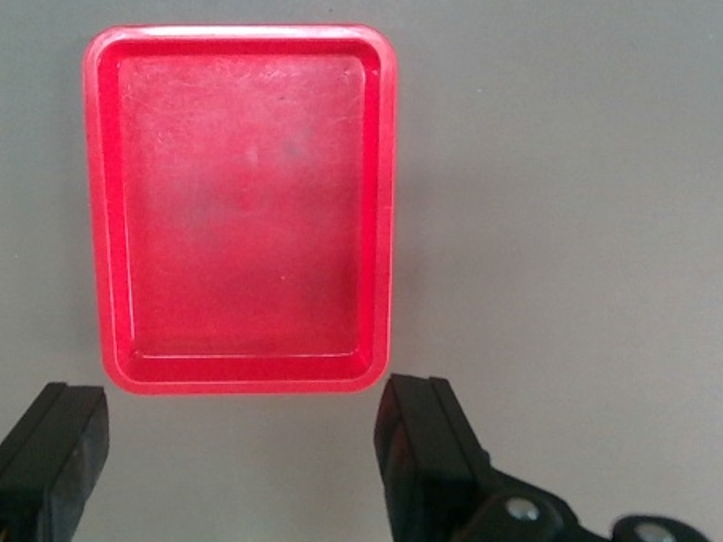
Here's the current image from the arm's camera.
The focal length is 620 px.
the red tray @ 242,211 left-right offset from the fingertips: Left 27mm
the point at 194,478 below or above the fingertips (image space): Below
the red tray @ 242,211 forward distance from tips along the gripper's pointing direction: 410mm
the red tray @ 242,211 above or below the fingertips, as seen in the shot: Above
